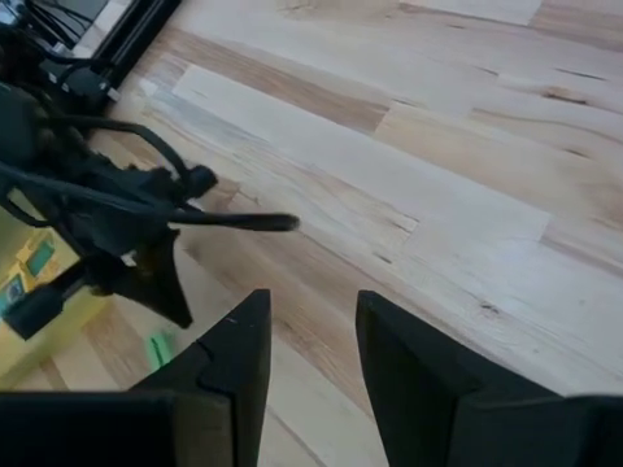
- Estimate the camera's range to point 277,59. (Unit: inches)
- About 17.4 in
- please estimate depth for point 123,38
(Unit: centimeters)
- About 56.3 cm
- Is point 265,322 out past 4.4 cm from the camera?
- Yes
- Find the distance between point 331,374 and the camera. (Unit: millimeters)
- About 299 mm
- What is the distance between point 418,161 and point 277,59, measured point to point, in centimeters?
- About 20.5 cm
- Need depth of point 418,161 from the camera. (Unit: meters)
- About 0.335 m
